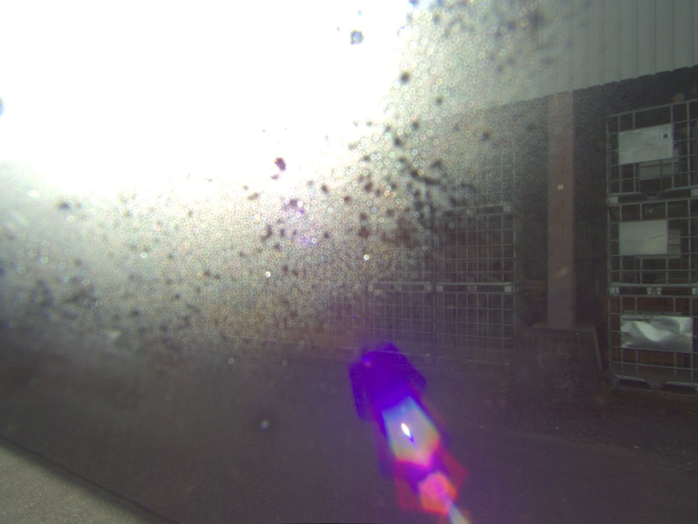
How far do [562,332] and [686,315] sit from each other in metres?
2.14

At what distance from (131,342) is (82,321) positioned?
511 cm

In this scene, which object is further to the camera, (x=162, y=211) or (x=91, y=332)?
(x=162, y=211)

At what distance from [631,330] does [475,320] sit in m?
2.61

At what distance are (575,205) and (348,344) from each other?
445 cm

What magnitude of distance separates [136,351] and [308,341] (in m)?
3.43

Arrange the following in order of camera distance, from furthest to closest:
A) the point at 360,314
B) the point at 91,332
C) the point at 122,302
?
the point at 122,302
the point at 91,332
the point at 360,314

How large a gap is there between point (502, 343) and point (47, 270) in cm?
2658

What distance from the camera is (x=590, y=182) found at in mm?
14813

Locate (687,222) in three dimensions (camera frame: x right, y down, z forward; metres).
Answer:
(4.99, -0.57, 6.60)

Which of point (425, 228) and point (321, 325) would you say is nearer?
point (425, 228)

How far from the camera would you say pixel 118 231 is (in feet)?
97.7

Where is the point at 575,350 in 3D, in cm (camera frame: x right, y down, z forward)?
(258, 98, 501)

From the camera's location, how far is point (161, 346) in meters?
8.95

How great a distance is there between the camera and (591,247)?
60.6 feet

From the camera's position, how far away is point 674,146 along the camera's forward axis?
17.9ft

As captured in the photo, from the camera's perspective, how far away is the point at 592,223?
60.8 feet

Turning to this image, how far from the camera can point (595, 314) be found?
11455 millimetres

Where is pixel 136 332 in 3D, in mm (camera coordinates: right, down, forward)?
(-5419, 1730, 10622)

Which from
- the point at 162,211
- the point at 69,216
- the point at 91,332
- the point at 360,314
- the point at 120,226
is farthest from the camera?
the point at 120,226

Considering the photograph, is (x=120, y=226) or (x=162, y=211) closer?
(x=162, y=211)

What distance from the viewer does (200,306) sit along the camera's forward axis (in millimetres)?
10365

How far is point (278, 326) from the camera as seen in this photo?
9311 mm
